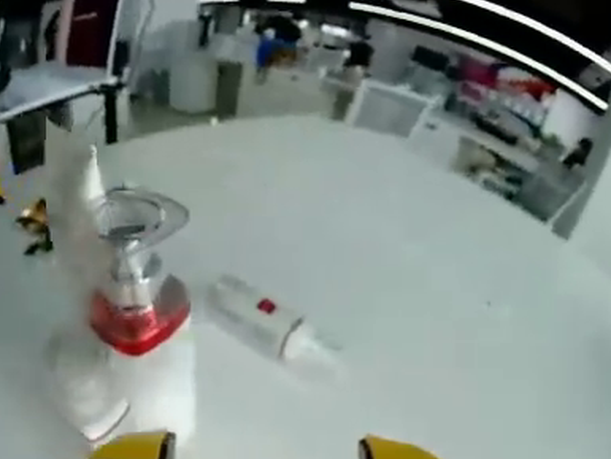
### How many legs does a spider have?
Eight legs

### Tell me if the fallen tube at <272, 324> is nearer to the camera than 0.13 m.
No.

### What is the depth value of the spot at <210, 145>? No need to be exact.
About 0.7 m from the camera.

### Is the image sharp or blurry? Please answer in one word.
Blurry

### How far is the spot at <208, 94> to the fallen tube at <272, 324>? No need to be exact.
3.5 m

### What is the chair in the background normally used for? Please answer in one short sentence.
It is normally used for sitting.

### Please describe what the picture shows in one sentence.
The picture shows a white table with several objects on it, including a white tube-like item lying on its side and a silver and red object, with chairs and cluttered work surfaces in the background.

